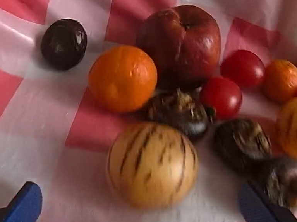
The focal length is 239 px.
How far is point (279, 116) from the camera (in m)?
0.154
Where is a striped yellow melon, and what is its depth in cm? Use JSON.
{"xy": [152, 165], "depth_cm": 10.0}
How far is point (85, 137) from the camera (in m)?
0.154
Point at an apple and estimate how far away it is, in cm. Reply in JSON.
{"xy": [181, 44], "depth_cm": 15.3}
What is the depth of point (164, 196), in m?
0.101
